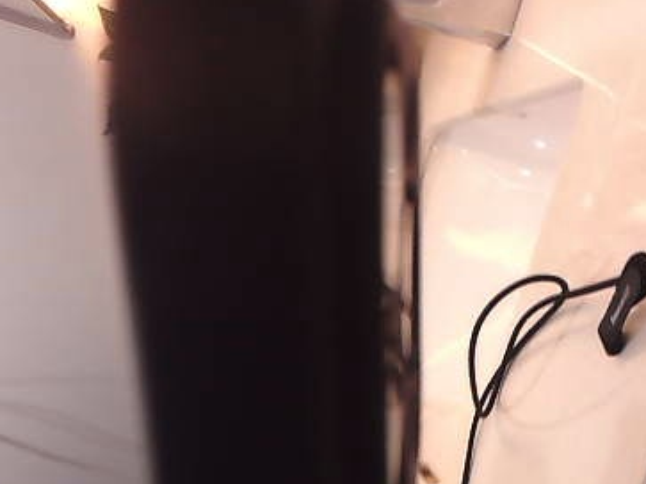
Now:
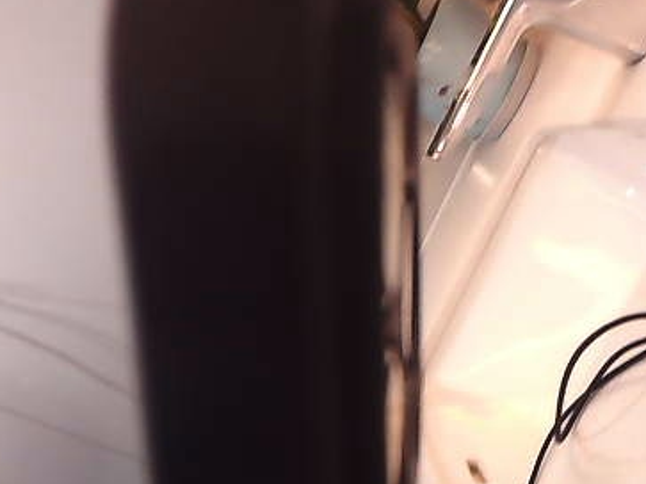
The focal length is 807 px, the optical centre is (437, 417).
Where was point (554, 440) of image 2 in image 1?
[480, 419]
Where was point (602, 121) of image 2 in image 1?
[482, 108]
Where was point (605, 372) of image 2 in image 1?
[515, 341]
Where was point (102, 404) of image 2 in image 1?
[53, 480]
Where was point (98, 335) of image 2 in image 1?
[36, 411]
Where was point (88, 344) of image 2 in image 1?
[27, 422]
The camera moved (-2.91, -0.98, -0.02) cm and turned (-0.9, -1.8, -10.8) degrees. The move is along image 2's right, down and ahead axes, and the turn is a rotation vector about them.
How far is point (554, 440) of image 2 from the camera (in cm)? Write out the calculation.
In image 1: (480, 419)
Lens distortion: small
Corrected for the turn = (480, 419) rotated by (0.9, 1.8, 10.8) degrees = (505, 417)
Shift in x = 505 − 554 = -49 px
Pixels from centre = 505 − 437 = 68 px
Depth = (focal length × move right − pixels from centre × move ahead) ÷ shift = (807 × (-2.91) − 68 × (-0.02)) ÷ (-49) = (-2348.37 − (-1.36)) ÷ (-49) = -2347.01 ÷ (-49) = 47.9 cm
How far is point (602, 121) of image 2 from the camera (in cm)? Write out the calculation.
In image 1: (482, 108)
Lens distortion: small
Corrected for the turn = (482, 108) rotated by (0.9, 1.8, 10.8) degrees = (567, 109)
Shift in x = 567 − 602 = -35 px
Pixels from centre = 567 − 437 = 130 px
Depth = (focal length × move right − pixels from centre × move ahead) ÷ shift = (807 × (-2.91) − 130 × (-0.02)) ÷ (-35) = (-2348.37 − (-2.6)) ÷ (-35) = -2345.77 ÷ (-35) = 67.0 cm
